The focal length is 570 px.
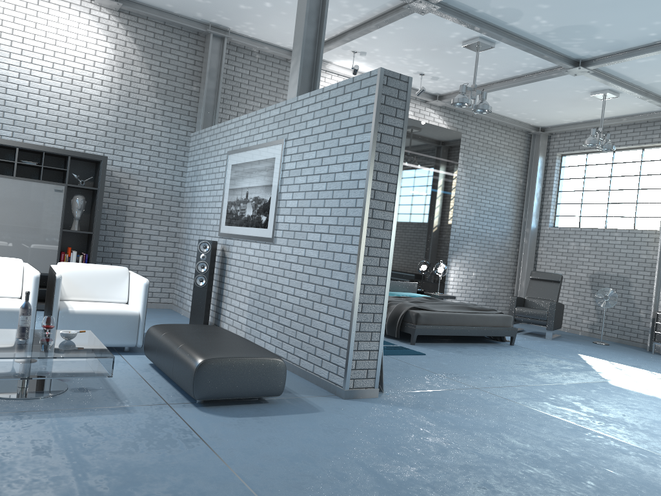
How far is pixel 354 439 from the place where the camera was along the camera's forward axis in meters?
3.41

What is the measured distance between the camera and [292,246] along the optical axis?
5.21 metres

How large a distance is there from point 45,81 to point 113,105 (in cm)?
84

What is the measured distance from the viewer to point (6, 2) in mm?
6848

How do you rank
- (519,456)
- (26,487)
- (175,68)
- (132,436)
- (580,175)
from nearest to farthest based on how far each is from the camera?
(26,487) < (132,436) < (519,456) < (175,68) < (580,175)

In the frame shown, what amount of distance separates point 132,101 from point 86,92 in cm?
57

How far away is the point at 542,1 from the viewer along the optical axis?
617 cm

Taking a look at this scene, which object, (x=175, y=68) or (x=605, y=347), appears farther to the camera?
(x=605, y=347)

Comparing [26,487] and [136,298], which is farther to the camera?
[136,298]

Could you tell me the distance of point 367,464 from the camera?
304 centimetres

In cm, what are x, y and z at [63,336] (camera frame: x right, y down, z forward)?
(-179, 59, 383)

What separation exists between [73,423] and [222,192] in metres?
4.03

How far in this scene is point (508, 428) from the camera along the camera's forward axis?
13.1 feet

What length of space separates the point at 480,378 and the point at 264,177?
116 inches

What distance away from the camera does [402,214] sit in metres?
10.00

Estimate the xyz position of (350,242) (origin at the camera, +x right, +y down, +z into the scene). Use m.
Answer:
(0.15, -0.04, 4.42)

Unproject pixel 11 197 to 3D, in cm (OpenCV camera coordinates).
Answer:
(-362, -57, 648)

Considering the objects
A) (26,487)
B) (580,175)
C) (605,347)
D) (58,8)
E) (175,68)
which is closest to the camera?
(26,487)

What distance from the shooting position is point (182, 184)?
319 inches

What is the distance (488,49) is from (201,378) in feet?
19.6

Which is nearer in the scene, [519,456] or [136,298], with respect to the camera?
[519,456]

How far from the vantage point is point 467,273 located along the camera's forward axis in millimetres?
11119

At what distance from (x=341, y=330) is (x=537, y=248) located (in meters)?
8.43
